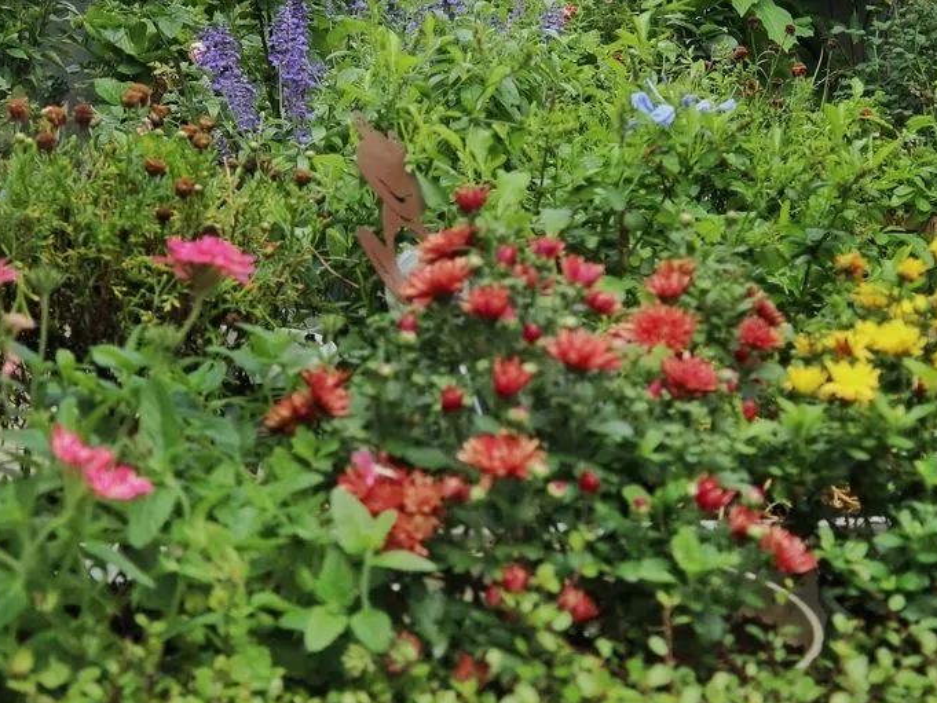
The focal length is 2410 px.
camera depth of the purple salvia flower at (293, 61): 225 cm
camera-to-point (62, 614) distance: 144 cm
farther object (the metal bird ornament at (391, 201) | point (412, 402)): The metal bird ornament at (391, 201)
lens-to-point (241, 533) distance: 148 cm
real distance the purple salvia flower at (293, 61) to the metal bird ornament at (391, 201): 53 cm
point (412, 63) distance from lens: 203 cm
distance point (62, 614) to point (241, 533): 12 cm
